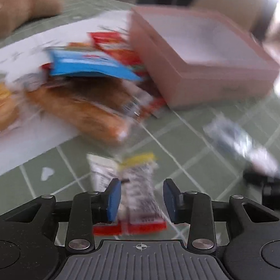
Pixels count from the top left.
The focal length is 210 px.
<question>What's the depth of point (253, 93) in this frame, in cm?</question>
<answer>28.6</answer>
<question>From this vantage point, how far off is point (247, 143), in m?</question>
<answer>0.249</answer>
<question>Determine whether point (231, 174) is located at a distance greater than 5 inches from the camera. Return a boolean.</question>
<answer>true</answer>
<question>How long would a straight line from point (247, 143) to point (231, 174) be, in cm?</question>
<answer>5.8</answer>
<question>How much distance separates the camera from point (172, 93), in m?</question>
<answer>0.239</answer>
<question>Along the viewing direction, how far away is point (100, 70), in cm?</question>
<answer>19.8</answer>
